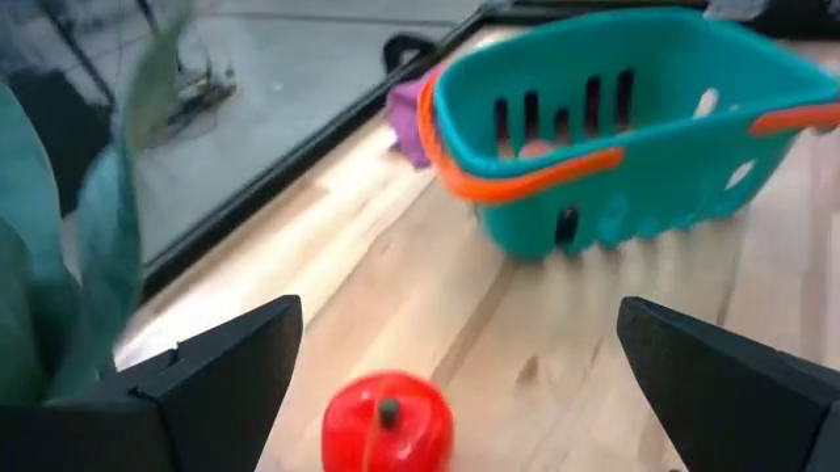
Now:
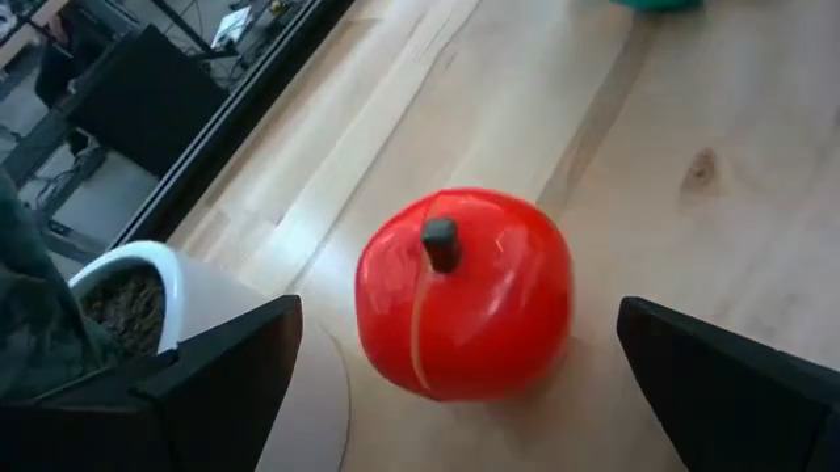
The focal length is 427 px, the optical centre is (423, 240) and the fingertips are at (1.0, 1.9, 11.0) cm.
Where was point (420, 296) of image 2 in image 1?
[369, 440]
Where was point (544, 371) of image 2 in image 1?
out of view
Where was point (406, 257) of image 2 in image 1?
[361, 414]
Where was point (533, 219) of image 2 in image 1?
[439, 399]
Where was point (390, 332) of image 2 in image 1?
[349, 457]
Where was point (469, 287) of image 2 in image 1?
[399, 439]
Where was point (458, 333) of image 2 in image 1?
[390, 464]
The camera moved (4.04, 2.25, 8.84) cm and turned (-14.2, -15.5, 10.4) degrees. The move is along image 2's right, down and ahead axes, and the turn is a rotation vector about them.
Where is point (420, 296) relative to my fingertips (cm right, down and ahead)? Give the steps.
Match in image 1: (369, 440)
Lens distortion: small
With the camera's turn undone = (369, 440) rotated by (14.2, 15.5, -10.4) degrees = (510, 320)
Shift in x = 510 − 420 = 90 px
Pixels from centre = 510 − 423 = 87 px
Depth = (focal length × move right − pixels from centre × move ahead) ÷ shift = (427 × 4.04 − 87 × 8.84) ÷ 90 = (1725.08 − 769.08) ÷ 90 = 956 ÷ 90 = 10.6 cm
Right of the camera = (x − centre x) × depth ÷ focal length = (420 − 423) × 10.6 ÷ 427 = -0.1 cm
Down from the camera = (y − centre y) × depth ÷ focal length = (296 − 240) × 10.6 ÷ 427 = 1.4 cm
From the fingertips = (right, down, depth) − fingertips = (-0.1, 1.4, 10.6) − (1.0, 1.9, 11.0) = (-1.1, -0.5, -0.4) cm
Would the fingertips close on that exact spot? yes
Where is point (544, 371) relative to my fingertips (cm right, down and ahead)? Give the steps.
Match in image 1: out of view, so can't triangulate
Estimated depth ≈ 10.3 cm
Right of the camera = (x − centre x) × depth ÷ focal length = (544 − 423) × 10.3 ÷ 427 = 2.9 cm
Down from the camera = (y − centre y) × depth ÷ focal length = (371 − 240) × 10.3 ÷ 427 = 3.2 cm
From the fingertips = (right, down, depth) − fingertips = (2.9, 3.2, 10.3) − (1.0, 1.9, 11.0) = (1.9, 1.3, -0.7) cm
Would the fingertips close on that exact spot? yes
